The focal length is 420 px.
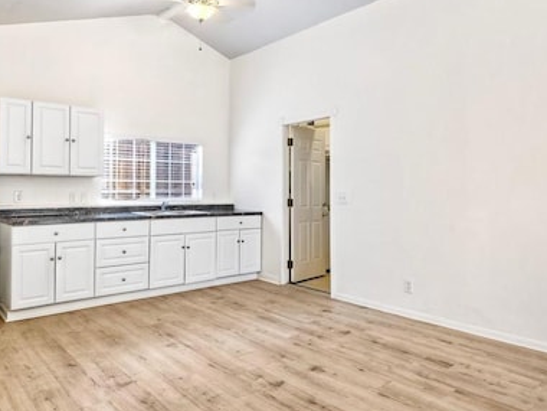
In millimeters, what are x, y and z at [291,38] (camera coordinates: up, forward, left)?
(2116, 5272, -207)

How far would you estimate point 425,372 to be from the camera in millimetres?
3097

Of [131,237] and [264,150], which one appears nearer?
[131,237]

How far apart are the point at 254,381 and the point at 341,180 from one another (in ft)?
8.54

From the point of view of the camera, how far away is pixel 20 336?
11.0 ft

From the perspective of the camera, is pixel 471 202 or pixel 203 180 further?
pixel 203 180

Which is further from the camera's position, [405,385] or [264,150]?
[264,150]

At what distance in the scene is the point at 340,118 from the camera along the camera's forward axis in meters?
4.82

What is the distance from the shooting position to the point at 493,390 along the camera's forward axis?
2.90 meters

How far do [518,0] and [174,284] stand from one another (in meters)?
4.24

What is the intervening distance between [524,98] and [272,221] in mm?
3065

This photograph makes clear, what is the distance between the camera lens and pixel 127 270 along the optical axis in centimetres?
444

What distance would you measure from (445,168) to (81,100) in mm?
3906

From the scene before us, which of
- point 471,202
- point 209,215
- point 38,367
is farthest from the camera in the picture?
point 209,215

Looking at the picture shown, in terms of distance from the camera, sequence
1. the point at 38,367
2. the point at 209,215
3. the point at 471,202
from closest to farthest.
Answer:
the point at 38,367 → the point at 471,202 → the point at 209,215

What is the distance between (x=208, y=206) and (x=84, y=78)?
2370 millimetres

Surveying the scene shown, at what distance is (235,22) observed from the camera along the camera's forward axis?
511cm

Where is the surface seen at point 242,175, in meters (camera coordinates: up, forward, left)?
(0.44, 6.04, 0.47)

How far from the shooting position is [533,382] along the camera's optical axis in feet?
9.96

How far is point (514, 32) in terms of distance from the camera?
3.60 m

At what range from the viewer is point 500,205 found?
3.77 meters

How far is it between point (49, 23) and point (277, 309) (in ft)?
13.0

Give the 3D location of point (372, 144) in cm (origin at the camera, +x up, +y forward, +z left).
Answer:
(65, 456, -100)
